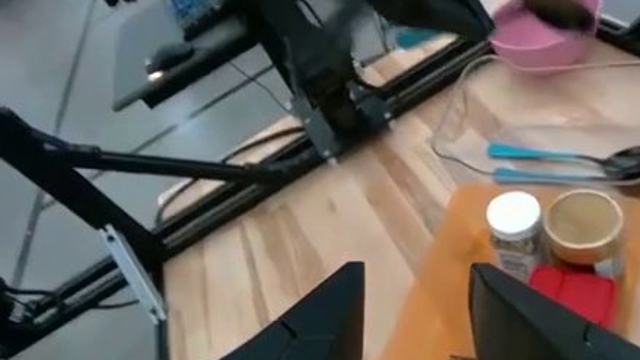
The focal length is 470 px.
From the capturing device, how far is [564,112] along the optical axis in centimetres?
58.4

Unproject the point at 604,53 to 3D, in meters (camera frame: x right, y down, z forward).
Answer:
(0.391, -0.175, 0.618)

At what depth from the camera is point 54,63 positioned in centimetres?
482.9

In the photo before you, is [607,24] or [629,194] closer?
[629,194]

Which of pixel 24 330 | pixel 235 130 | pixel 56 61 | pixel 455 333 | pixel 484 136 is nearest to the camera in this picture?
pixel 455 333

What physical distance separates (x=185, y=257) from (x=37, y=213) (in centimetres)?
275.6

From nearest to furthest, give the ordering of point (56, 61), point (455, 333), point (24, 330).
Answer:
point (455, 333) < point (24, 330) < point (56, 61)

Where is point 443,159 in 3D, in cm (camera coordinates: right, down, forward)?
(16.7, -2.7, 62.5)

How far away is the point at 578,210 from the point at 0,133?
0.62m

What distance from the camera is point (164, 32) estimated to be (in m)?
1.30

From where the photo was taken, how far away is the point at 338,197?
0.68 metres

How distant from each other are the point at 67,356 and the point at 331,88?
1.83m

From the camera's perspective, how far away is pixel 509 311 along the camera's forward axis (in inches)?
3.04

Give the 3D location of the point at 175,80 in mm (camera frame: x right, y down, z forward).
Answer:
(-323, -224, 1131)

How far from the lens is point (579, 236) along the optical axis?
34.5 cm

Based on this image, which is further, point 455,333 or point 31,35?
point 31,35

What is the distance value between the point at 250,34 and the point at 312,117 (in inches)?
17.20

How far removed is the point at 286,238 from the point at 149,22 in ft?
3.35

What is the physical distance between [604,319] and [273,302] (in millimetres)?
386

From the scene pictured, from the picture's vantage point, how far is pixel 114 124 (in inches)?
147.03

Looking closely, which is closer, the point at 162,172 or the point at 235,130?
the point at 162,172

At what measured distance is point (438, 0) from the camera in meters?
0.35

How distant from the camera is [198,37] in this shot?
3.880ft
